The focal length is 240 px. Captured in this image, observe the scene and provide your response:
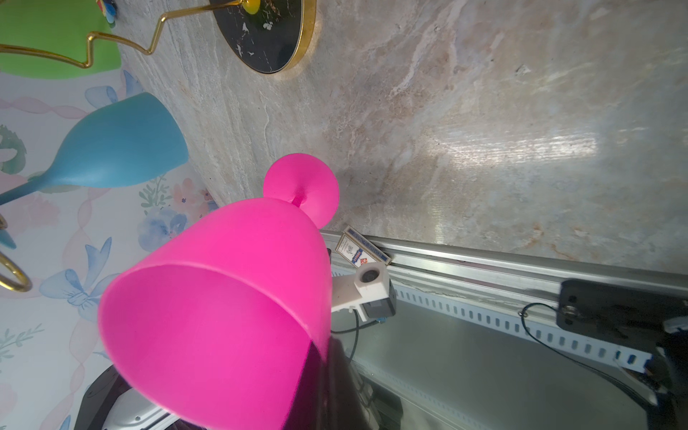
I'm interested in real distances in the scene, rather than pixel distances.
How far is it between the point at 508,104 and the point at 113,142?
36.9 cm

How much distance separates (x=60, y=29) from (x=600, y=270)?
1.790ft

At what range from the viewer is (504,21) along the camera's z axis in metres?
0.180

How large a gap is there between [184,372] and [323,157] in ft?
0.993

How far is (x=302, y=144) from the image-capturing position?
37.6 centimetres

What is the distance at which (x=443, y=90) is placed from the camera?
227mm

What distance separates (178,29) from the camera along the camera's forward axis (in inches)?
15.55

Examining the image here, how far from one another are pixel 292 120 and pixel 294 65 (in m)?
0.073

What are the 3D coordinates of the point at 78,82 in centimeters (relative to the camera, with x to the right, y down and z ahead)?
(-56.4, -28.6, 55.0)

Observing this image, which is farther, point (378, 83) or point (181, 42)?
point (181, 42)

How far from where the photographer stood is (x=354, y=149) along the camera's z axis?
1.060 feet

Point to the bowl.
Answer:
[223,316]

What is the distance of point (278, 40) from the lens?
0.906ft

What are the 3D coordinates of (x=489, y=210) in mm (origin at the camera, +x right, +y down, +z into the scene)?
(181, -5, 264)

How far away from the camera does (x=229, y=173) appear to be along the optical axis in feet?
1.888

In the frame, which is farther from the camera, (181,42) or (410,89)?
(181,42)

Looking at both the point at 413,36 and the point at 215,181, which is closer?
the point at 413,36

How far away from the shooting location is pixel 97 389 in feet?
1.130
